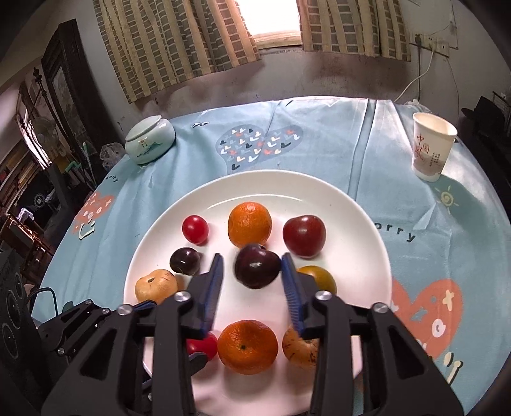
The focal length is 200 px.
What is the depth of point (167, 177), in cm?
34.9
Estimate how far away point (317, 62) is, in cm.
67.6
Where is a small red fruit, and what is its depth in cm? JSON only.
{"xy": [195, 229], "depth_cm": 20.7}
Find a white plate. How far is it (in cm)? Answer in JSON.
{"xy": [365, 220], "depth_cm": 16.0}
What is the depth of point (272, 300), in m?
0.16
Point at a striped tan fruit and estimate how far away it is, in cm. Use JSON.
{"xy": [299, 349], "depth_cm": 10.3}
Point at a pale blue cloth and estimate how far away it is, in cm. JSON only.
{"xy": [319, 150], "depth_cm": 28.7}
